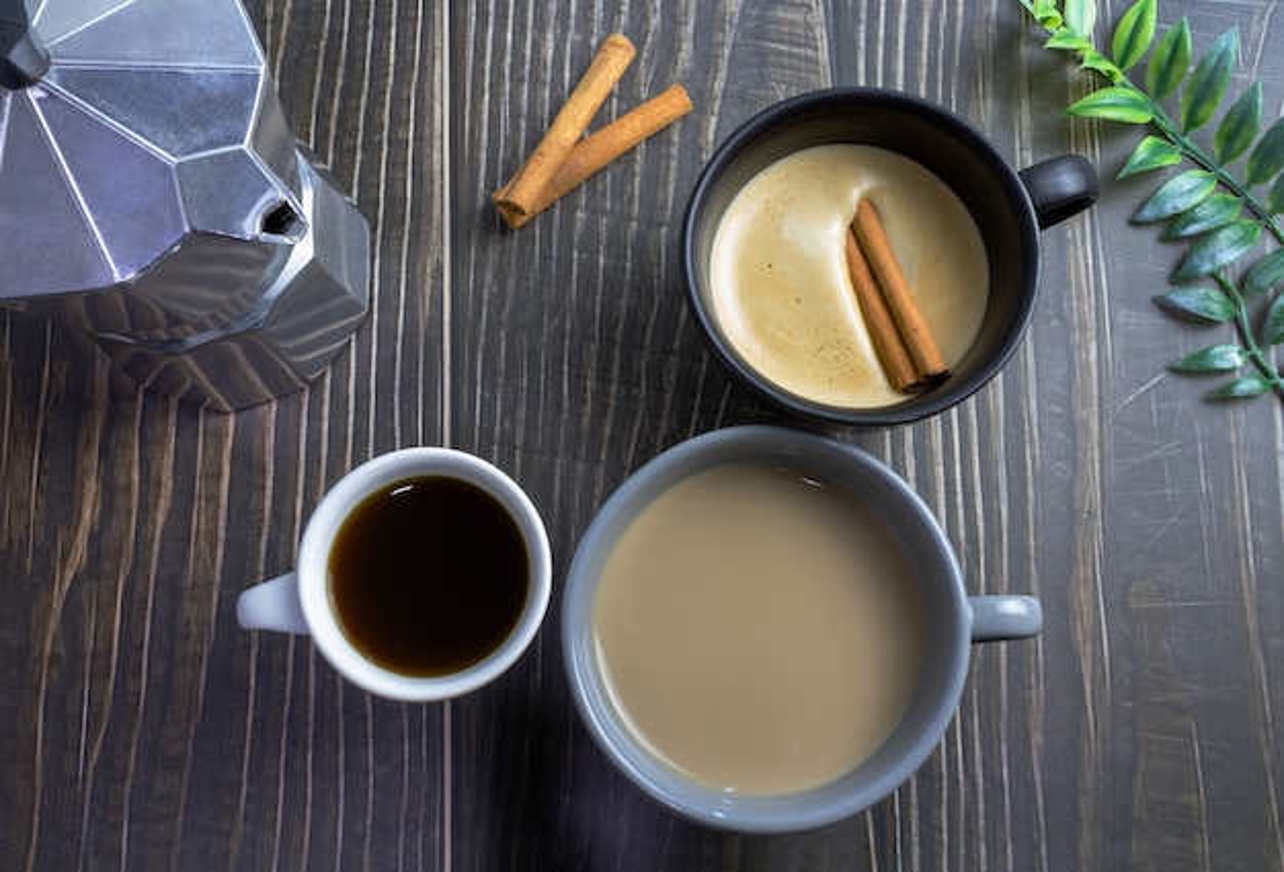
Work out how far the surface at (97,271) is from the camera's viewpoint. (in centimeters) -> About 42 cm from the camera.
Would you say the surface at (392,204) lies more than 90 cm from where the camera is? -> Nope.
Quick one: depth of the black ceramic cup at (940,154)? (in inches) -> That's 20 in.
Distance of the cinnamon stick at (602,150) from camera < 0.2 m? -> Nope.
